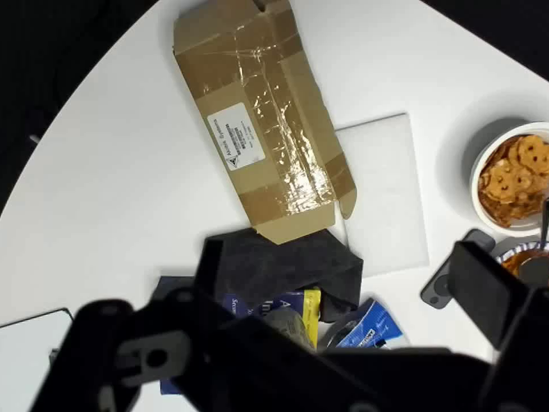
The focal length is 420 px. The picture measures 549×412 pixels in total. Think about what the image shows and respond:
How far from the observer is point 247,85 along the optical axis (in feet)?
1.665

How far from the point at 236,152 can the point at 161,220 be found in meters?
0.166

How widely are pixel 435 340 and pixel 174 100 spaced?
557mm

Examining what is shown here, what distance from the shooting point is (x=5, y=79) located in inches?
48.42

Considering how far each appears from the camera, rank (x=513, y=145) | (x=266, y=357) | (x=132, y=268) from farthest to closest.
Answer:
(x=132, y=268) → (x=513, y=145) → (x=266, y=357)

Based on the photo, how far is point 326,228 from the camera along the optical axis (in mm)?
625

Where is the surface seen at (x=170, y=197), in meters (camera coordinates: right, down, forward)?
(-0.152, -0.013, 0.605)

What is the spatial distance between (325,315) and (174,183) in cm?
28.8

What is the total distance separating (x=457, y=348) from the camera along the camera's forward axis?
70.8 cm

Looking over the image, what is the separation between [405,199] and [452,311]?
0.213 metres

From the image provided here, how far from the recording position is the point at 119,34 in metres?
1.211

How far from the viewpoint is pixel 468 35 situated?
56.0 cm

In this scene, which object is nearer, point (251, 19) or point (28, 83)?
point (251, 19)

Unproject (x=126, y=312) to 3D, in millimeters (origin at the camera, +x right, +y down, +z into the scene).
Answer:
(-38, 27, 105)

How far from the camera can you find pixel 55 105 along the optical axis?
126.1cm

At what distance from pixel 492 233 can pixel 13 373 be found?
2.604ft

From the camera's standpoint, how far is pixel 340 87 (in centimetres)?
57.0

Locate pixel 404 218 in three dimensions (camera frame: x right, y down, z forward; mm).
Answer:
(190, 19, 624)

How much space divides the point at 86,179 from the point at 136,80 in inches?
6.25

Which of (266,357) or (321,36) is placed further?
(321,36)

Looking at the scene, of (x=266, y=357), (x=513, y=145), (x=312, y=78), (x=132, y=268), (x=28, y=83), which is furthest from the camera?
(x=28, y=83)

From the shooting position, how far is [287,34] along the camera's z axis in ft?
1.630

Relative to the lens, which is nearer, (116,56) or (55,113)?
(116,56)
